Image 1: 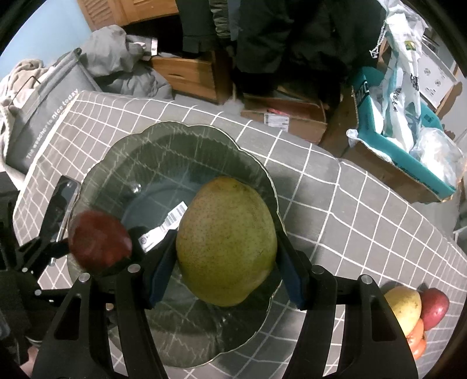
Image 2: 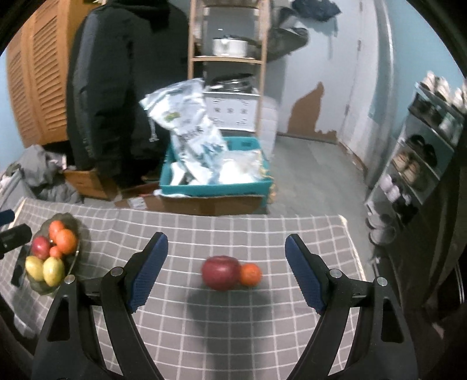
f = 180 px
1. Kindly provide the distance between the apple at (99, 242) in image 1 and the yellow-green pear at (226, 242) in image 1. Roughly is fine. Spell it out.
five inches
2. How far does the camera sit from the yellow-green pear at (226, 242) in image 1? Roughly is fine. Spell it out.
three inches
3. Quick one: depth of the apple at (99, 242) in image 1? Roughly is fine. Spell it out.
five inches
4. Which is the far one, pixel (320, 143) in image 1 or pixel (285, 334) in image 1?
pixel (320, 143) in image 1
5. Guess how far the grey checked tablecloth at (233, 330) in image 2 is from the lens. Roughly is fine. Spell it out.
ten inches
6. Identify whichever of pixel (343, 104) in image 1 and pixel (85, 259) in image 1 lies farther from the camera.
pixel (343, 104) in image 1
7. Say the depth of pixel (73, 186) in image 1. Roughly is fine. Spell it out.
nine inches
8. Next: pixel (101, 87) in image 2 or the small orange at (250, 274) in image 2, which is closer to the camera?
the small orange at (250, 274) in image 2
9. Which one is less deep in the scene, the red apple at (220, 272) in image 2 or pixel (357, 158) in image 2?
the red apple at (220, 272) in image 2
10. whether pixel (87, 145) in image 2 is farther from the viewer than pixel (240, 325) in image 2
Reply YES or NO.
YES
